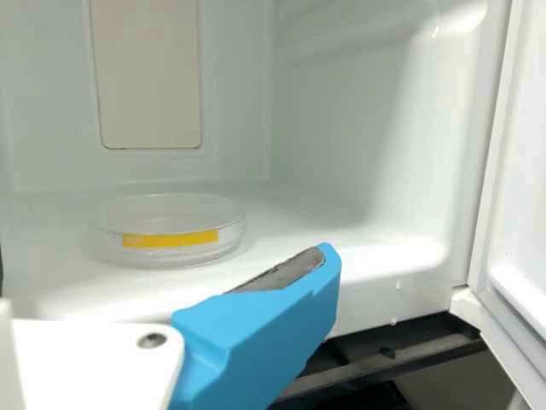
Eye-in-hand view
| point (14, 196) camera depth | 0.36 metres |
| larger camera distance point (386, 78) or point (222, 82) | point (222, 82) |
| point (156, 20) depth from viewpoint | 0.36 metres |
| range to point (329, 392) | 0.20 metres |
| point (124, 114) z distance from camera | 0.37 metres |
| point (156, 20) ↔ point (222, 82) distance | 0.08 metres |
